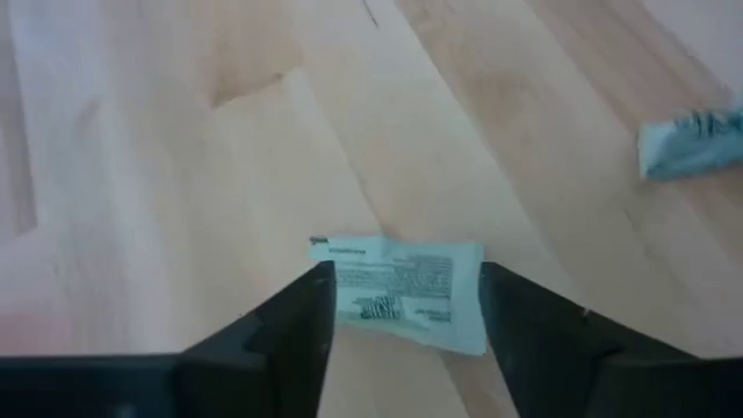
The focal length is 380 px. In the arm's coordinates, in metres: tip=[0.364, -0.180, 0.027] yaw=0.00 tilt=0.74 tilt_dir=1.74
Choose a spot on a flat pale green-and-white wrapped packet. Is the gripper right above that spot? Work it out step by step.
Flat pale green-and-white wrapped packet: at (403, 293)
Spot straight below the gripper: (410, 280)
Gap right in the picture ≈ -0.002 m
Gap up in the picture ≈ -0.004 m
Picture right, in the arm's axes = (cos(yaw), sin(yaw)) = (cos(0.00), sin(0.00)) = (1.000, 0.000)
Picture up, in the arm's axes = (-sin(yaw), cos(yaw)) = (0.000, 1.000)
Move = gap right × picture right + gap up × picture up = -0.002 × (1.000, 0.000) + (-0.004) × (0.000, 1.000) = (-0.002, -0.004) m
New position = tip + move = (0.364, -0.180) + (-0.002, -0.004) = (0.362, -0.184) m
Distance to move = √((-0.002)² + (-0.004)²) = 0.004 m
Lined up (within 0.02 m)? 0.004 < 0.02, so yes
